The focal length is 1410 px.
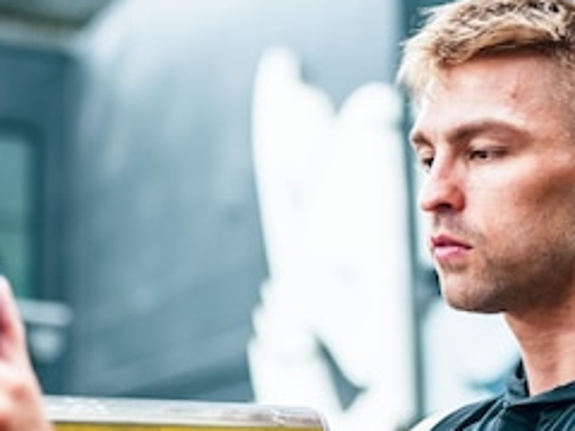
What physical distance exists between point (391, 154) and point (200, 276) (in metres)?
2.05

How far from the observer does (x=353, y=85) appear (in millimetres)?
6344

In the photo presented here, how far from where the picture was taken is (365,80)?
623cm

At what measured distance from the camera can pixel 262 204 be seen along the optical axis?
23.1ft

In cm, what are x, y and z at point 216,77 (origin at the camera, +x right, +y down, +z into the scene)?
(-39, -75, 780)

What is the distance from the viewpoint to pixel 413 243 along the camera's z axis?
19.2ft

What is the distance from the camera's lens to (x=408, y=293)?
19.0 feet

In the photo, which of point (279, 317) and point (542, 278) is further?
point (279, 317)

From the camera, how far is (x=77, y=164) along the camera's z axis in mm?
9567

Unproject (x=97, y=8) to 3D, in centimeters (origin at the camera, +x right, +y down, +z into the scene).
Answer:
(-160, -174, 1208)

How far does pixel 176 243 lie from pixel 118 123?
127cm

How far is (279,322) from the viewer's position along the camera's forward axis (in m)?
6.70

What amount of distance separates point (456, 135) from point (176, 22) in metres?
7.11

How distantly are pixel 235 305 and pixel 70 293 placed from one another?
8.44 feet

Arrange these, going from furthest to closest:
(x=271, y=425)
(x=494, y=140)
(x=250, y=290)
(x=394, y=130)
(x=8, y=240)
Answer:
(x=8, y=240)
(x=250, y=290)
(x=394, y=130)
(x=494, y=140)
(x=271, y=425)

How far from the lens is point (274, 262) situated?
22.4ft

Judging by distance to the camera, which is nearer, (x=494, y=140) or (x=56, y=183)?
(x=494, y=140)

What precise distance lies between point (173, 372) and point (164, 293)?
0.50 meters

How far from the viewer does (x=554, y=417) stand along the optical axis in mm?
1337

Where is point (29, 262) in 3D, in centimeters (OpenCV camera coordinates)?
(-175, 32, 959)

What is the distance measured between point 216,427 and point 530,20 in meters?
0.59

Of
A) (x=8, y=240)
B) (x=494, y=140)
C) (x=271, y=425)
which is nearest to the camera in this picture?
(x=271, y=425)

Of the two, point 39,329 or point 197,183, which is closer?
point 39,329
